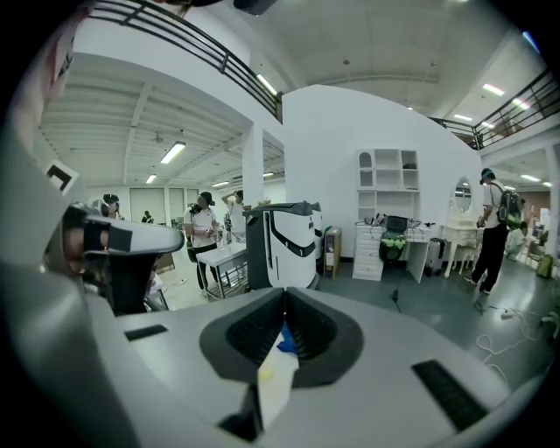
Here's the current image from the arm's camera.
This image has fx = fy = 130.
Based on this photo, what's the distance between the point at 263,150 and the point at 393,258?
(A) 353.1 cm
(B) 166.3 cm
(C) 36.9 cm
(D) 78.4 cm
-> A
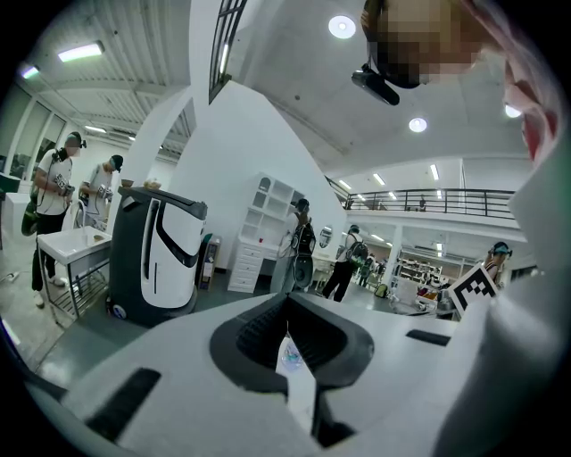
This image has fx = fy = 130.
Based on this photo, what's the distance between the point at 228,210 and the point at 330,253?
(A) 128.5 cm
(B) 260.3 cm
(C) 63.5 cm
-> B
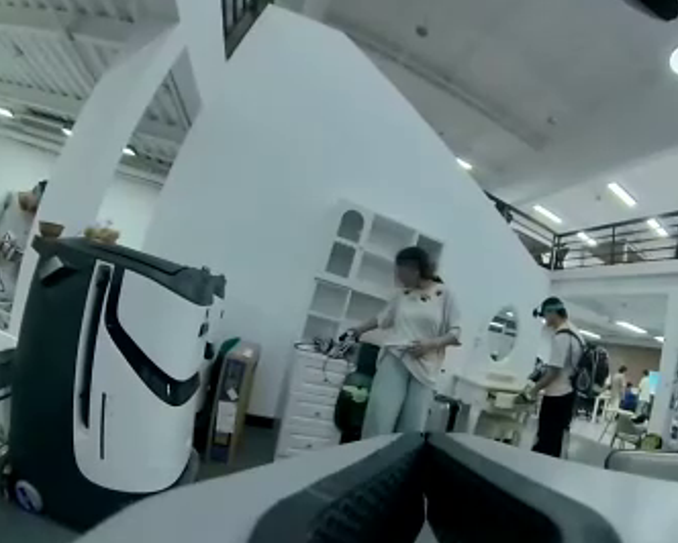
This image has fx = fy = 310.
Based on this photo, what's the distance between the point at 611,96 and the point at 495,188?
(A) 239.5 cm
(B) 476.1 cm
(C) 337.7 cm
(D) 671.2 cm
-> C
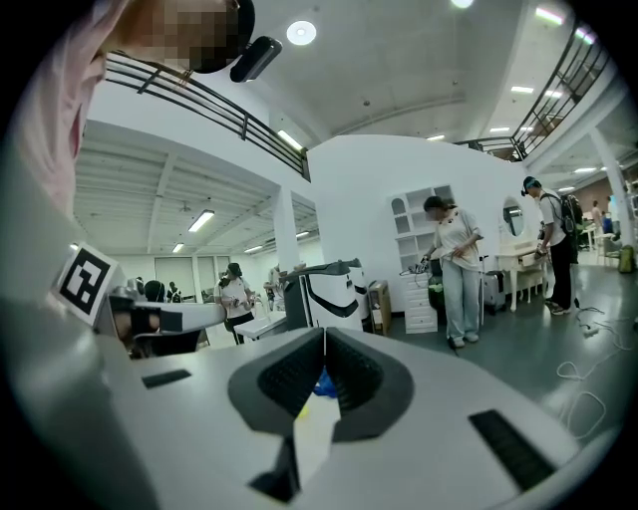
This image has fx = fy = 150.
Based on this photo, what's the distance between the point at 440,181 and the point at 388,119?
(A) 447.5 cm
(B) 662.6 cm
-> A
